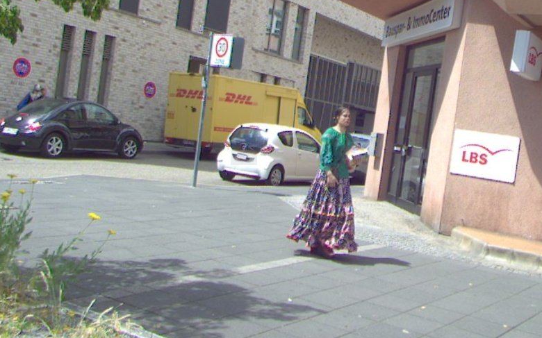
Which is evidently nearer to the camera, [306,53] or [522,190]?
[522,190]

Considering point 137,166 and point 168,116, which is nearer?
point 137,166

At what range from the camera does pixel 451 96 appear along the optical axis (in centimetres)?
1000

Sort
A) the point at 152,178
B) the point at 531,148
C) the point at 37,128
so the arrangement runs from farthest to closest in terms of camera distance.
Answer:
the point at 37,128 > the point at 152,178 > the point at 531,148

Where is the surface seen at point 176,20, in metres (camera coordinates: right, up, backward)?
(-3.38, 5.24, -25.73)

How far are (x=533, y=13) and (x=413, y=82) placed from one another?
4.14 meters

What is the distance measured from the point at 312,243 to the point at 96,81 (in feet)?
57.2

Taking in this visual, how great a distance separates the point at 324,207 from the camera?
7.40 metres

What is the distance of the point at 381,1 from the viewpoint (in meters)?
12.0

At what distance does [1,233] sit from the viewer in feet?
24.8

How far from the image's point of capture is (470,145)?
9602mm

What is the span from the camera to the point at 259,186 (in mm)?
16837

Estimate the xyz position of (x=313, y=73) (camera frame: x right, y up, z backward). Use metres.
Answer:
(2.27, 4.84, -35.99)

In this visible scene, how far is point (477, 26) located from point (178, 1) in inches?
696

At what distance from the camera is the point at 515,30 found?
9.30 metres

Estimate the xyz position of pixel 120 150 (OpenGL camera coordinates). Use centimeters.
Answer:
(-405, 49, -1968)

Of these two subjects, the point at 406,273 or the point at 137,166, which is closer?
the point at 406,273

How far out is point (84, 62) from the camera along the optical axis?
23185mm

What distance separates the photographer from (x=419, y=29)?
11254 mm

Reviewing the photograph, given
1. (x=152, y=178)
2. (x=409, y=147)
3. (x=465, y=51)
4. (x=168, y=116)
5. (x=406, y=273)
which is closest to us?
(x=406, y=273)

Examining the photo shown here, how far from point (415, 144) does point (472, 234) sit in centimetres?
419

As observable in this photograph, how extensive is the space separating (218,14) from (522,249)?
21209 mm

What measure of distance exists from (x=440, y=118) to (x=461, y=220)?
1.62 metres
